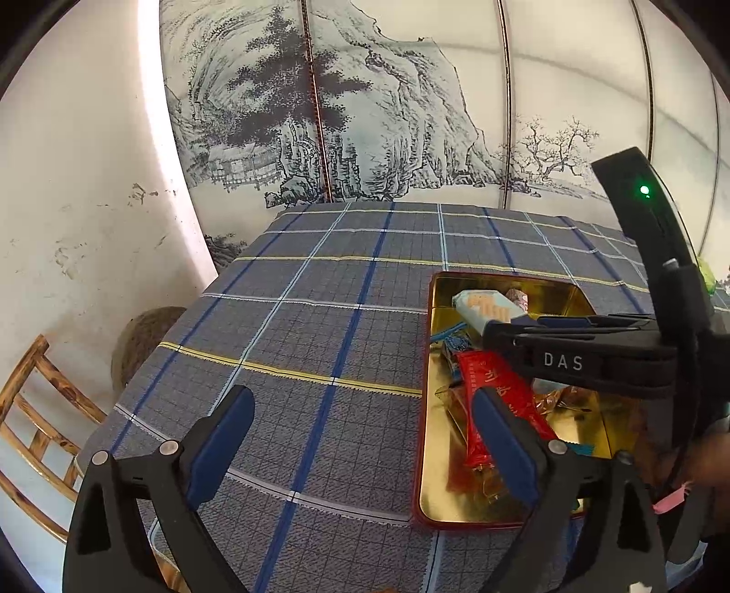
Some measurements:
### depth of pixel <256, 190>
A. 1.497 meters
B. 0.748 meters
B. 0.748 meters

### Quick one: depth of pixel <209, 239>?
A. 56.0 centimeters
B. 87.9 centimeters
B. 87.9 centimeters

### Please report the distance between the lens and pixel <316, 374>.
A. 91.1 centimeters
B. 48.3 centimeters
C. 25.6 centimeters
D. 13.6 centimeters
C. 25.6 centimeters

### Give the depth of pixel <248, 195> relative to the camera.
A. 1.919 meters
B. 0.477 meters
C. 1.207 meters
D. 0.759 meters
D. 0.759 meters

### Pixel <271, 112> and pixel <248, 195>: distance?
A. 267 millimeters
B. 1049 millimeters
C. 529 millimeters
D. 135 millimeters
A. 267 millimeters

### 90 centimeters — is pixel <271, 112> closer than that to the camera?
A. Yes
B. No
A. Yes

